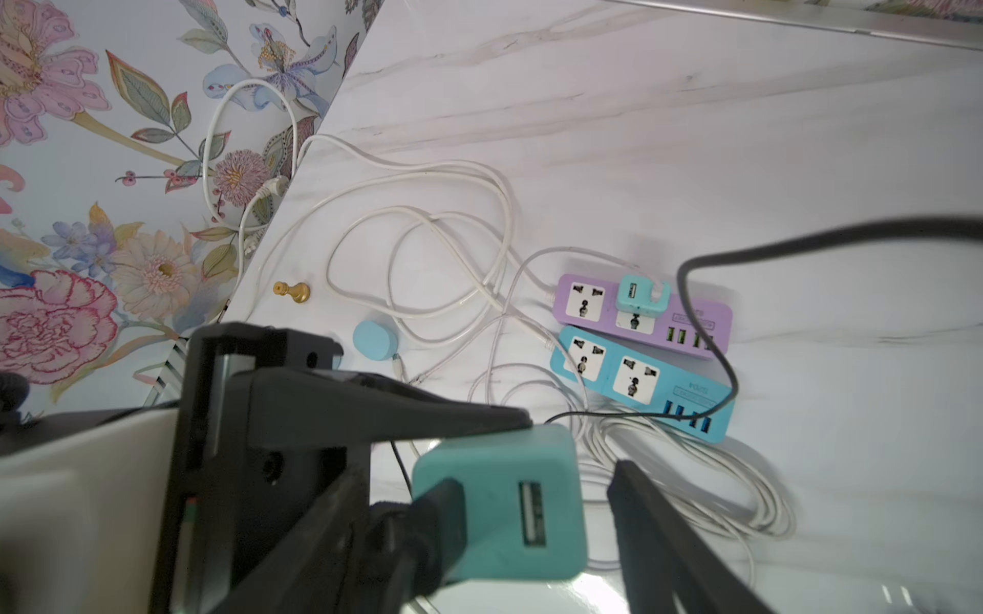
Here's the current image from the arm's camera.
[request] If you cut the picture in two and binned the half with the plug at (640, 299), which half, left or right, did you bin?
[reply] right
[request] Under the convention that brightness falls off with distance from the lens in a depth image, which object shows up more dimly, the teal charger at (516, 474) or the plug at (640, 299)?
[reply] the plug
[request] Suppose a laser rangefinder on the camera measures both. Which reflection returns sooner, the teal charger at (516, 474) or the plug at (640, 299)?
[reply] the teal charger
